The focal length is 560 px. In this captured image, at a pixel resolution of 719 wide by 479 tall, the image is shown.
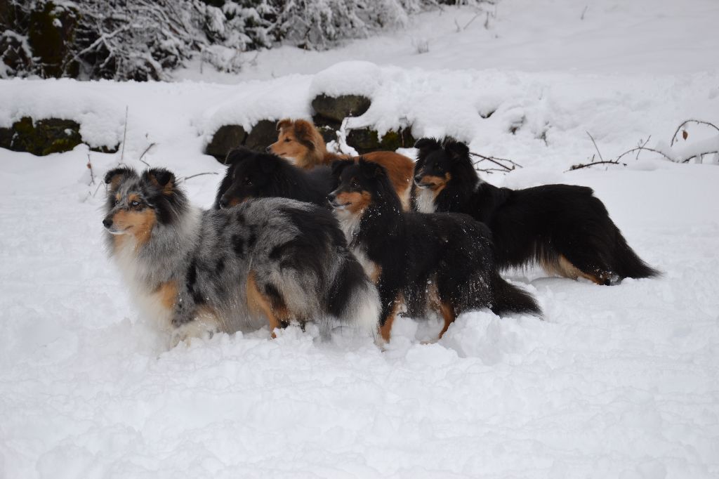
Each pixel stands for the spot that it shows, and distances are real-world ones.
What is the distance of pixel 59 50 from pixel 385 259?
14184 millimetres

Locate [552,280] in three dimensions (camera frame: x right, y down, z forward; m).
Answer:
(2.06, 0.44, 5.93)

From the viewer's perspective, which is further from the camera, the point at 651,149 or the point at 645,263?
the point at 651,149

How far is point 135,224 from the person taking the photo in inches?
167

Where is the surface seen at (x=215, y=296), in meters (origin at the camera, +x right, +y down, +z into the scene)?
(-1.14, 0.45, 4.43)

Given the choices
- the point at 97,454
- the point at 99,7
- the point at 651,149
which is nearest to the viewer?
the point at 97,454

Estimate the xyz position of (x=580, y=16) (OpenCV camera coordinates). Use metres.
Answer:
(6.61, -6.67, 16.69)

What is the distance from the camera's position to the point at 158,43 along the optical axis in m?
16.5

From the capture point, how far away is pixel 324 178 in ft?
20.4

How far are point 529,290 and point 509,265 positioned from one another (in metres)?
0.78

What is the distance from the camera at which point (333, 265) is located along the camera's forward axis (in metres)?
4.34

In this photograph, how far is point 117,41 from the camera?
15.8m

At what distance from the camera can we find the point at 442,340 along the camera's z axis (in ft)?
14.6

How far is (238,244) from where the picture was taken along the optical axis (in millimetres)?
4508

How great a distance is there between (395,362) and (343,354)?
42 cm

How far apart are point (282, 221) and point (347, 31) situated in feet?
49.8

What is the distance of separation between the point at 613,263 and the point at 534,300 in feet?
4.80

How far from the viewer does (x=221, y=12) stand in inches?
669

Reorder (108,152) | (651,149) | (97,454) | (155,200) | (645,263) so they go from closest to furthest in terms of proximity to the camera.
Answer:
(97,454) → (155,200) → (645,263) → (651,149) → (108,152)

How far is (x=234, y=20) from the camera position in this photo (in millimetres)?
17547

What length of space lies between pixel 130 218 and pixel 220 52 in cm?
1428

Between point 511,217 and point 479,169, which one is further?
point 479,169

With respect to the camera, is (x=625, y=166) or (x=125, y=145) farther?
(x=125, y=145)
